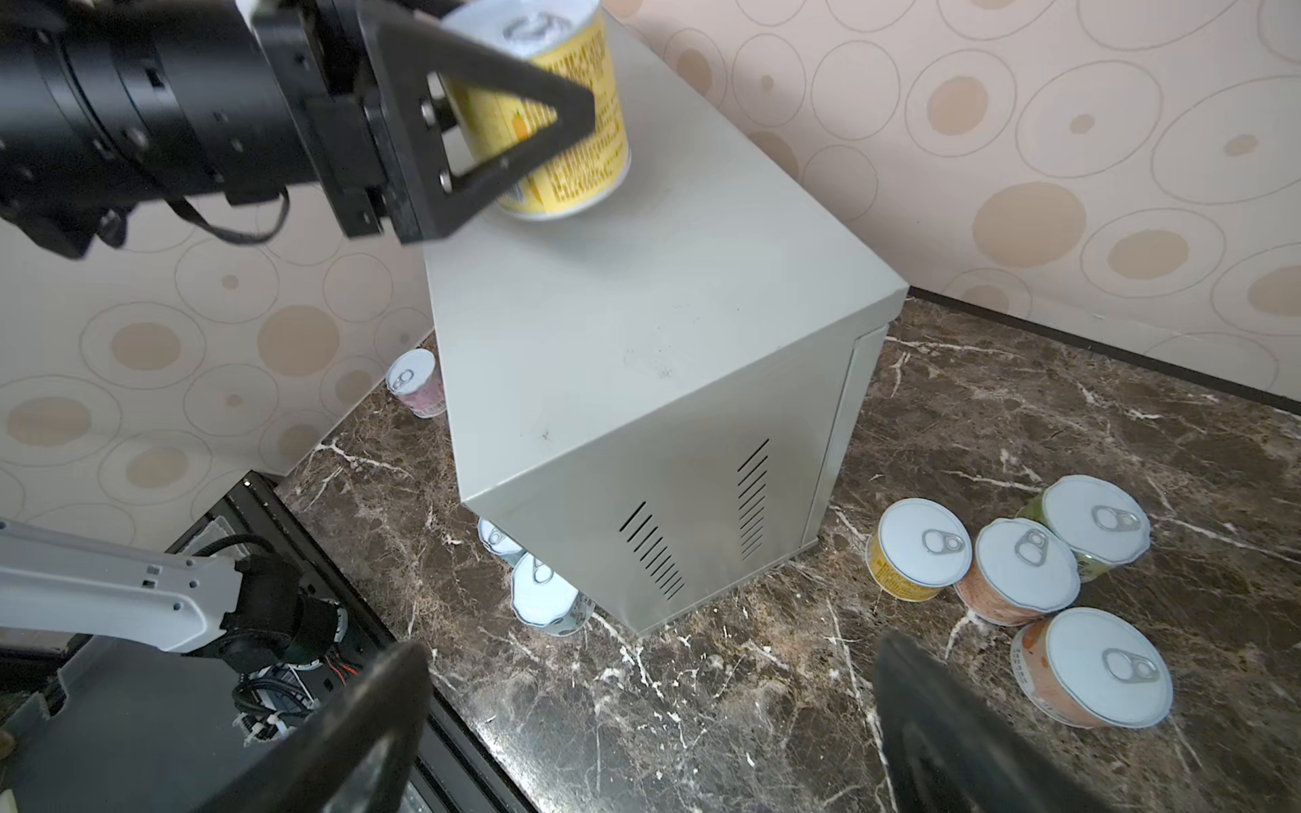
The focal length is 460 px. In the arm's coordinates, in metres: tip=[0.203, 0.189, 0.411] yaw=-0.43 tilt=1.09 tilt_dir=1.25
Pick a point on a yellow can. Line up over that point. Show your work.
Yellow can: at (549, 32)
Spot straight below the gripper: (731, 725)
Offset right in the picture ≈ -0.030 m
Offset up in the picture ≈ 0.199 m
Picture right, in the arm's axes = (cos(yaw), sin(yaw)) = (cos(-0.43), sin(-0.43)) = (0.909, -0.417)
Picture up, in the arm's axes = (-sin(yaw), cos(yaw)) = (0.417, 0.909)
Move = offset right × picture right + offset up × picture up = -0.030 × (0.909, -0.417) + 0.199 × (0.417, 0.909) = (0.056, 0.193) m
Target = tip + move = (0.203, 0.189) + (0.056, 0.193) = (0.259, 0.382) m
Length of the move = √(0.056² + 0.193²) = 0.201 m
Lined up to begin with (within 0.02 m)? 0.201 ≥ 0.02, so no
